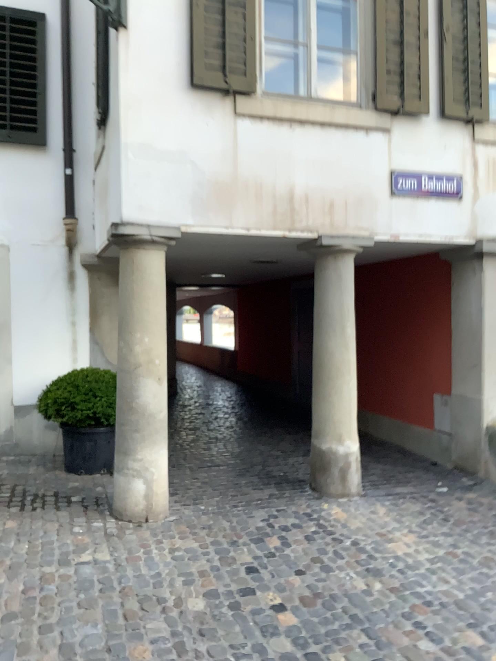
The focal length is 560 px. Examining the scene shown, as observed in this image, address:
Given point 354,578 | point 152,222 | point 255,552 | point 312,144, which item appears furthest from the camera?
point 312,144

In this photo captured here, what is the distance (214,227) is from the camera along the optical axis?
14.1 feet

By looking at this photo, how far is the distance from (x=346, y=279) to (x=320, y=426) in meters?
1.28

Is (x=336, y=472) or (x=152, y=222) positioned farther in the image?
(x=336, y=472)

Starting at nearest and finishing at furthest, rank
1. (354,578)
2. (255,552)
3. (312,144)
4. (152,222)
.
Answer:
(354,578) < (255,552) < (152,222) < (312,144)

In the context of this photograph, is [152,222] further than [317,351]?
No

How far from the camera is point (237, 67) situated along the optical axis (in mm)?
4398

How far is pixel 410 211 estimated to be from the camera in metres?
4.92

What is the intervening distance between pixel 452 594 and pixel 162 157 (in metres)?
3.45

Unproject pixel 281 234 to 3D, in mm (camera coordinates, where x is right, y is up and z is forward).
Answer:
(284, 724, 4555)

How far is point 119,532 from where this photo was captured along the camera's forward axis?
3.85 meters

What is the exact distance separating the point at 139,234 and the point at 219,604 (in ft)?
8.25

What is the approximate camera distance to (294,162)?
180 inches

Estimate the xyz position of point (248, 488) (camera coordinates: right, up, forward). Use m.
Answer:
(0.01, -1.41, 4.77)

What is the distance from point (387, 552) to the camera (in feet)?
11.7

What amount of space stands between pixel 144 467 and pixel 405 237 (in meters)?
2.92

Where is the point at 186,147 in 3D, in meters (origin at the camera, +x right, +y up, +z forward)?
(-0.47, 1.35, 4.25)

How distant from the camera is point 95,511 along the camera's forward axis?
13.8 ft

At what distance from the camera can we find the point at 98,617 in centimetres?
279

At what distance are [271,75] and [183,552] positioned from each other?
12.2ft

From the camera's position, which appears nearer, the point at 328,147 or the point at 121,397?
the point at 121,397

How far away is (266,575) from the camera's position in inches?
128

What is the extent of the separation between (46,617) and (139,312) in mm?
2059
